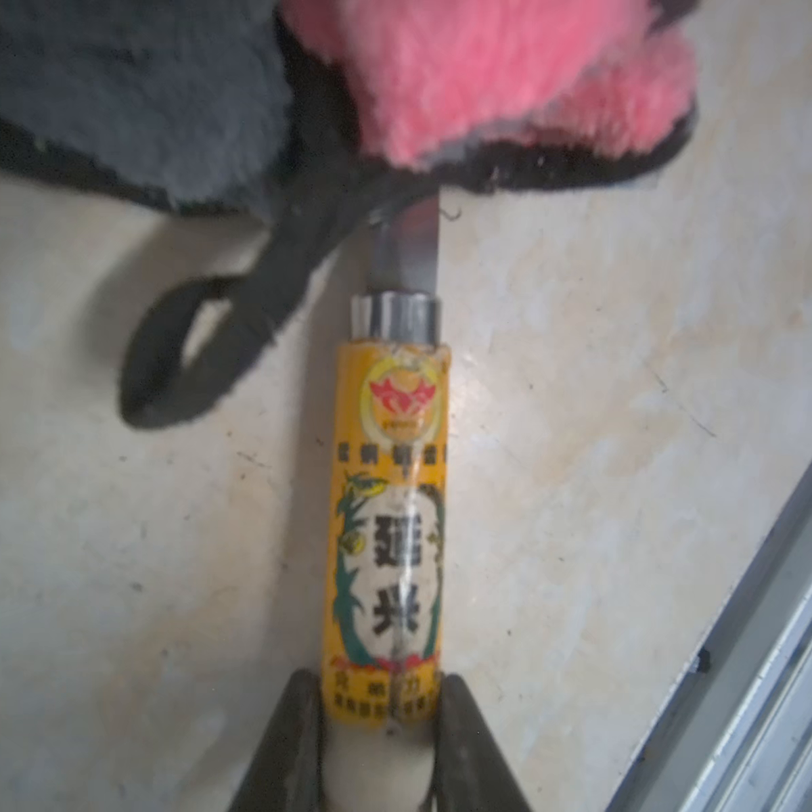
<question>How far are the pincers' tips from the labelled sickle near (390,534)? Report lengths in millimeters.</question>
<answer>40 millimetres</answer>
